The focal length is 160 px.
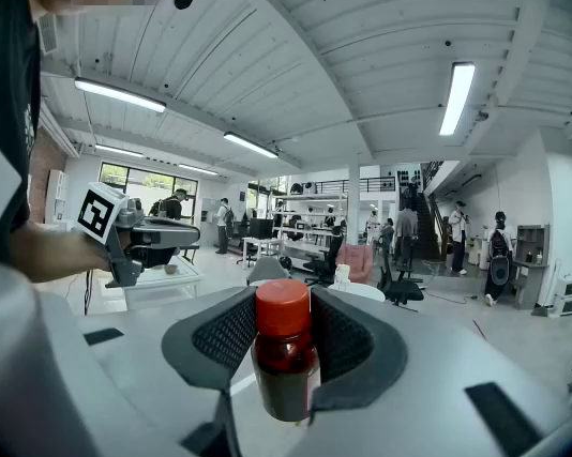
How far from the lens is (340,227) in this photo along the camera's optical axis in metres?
2.752

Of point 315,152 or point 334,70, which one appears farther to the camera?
point 315,152

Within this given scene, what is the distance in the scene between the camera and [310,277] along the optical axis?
355.0 cm

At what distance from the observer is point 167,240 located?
224mm

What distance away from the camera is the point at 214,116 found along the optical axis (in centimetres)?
222.9

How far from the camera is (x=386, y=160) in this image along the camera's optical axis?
301.6cm

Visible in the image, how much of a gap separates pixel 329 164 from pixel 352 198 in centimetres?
110.8

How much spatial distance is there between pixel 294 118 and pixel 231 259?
3978mm

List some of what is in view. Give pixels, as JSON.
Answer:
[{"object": "small bottle", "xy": [284, 353]}]

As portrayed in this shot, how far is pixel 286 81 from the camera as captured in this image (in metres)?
1.486

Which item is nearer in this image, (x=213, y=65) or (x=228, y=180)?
(x=213, y=65)

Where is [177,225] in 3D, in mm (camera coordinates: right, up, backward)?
(-196, 2, -261)

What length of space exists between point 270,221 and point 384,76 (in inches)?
135.33

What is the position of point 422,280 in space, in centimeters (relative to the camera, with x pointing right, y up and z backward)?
(154.9, -63.6, -151.6)

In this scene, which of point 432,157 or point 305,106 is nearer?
point 305,106

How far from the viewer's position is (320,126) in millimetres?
2445

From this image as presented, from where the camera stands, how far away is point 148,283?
0.883 meters

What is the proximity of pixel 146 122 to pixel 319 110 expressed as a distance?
128.01 inches
